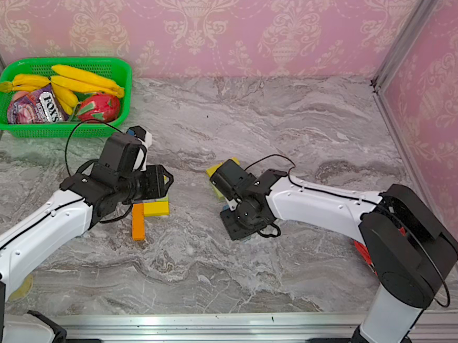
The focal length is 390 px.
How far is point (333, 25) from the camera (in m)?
1.096
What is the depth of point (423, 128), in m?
1.078
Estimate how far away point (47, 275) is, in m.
0.863
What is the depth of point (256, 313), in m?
0.812
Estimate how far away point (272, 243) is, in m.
0.904
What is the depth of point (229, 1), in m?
1.036
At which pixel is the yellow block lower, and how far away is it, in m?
(154, 208), 0.945 m
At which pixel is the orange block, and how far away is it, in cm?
(139, 227), 92.3 cm
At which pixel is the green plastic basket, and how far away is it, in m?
(118, 70), 1.147 m
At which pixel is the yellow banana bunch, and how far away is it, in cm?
(65, 81), 110.4 cm
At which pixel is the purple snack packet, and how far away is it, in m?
(41, 105), 1.071 m
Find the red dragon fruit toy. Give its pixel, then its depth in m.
(101, 108), 1.058 m
